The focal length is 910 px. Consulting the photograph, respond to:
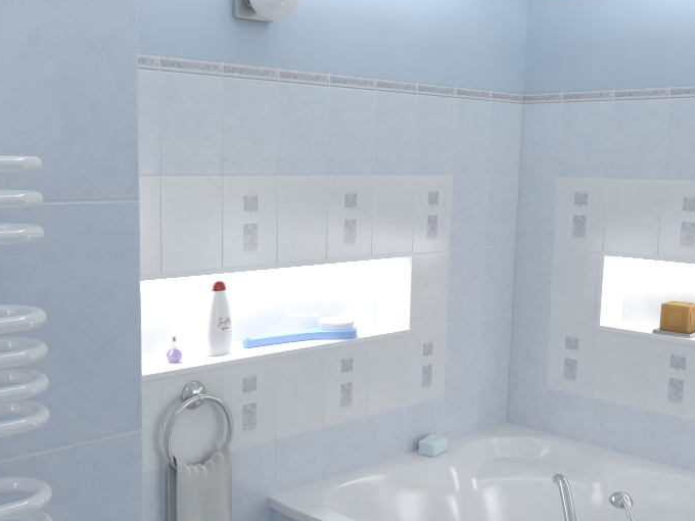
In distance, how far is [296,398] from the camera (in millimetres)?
3485

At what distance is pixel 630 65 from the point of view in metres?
3.96

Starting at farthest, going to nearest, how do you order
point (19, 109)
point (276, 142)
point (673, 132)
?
1. point (673, 132)
2. point (276, 142)
3. point (19, 109)

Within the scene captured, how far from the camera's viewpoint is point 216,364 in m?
3.19

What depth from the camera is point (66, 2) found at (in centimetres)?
117

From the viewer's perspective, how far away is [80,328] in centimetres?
122

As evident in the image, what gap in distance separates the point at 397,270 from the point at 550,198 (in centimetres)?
86

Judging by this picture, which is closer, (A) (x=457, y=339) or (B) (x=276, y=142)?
(B) (x=276, y=142)

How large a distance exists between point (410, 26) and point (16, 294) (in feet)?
9.39

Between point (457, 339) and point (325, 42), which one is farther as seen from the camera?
point (457, 339)

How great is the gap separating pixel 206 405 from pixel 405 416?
43.1 inches

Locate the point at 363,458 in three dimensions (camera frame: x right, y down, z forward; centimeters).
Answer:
(7, 83, 379)

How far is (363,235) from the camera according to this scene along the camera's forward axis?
3.66 m

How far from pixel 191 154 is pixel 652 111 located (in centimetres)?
202

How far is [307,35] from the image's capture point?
3356 millimetres

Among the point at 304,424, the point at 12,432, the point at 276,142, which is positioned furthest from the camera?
the point at 304,424

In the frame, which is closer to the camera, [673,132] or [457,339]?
[673,132]

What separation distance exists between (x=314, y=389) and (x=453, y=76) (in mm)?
1488

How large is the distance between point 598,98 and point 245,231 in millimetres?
1795

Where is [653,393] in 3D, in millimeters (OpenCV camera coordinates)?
(1325, 579, 3959)

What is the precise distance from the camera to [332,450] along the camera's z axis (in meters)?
3.65

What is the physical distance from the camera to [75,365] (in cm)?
122

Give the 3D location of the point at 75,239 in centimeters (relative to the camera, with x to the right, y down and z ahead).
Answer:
(-36, -3, 120)
